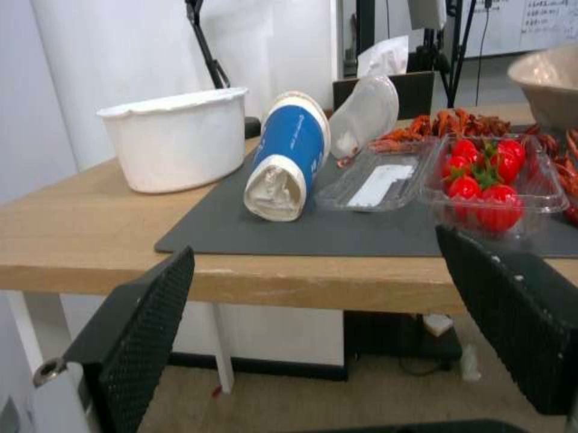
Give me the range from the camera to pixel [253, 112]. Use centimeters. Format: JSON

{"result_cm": 87.9}

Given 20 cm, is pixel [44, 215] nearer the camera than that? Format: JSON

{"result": false}

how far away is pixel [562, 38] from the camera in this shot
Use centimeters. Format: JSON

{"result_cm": 209.3}

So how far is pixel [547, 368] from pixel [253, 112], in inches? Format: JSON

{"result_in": 34.1}

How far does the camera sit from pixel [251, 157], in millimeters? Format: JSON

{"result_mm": 543}

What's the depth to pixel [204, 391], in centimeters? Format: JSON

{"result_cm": 117.1}

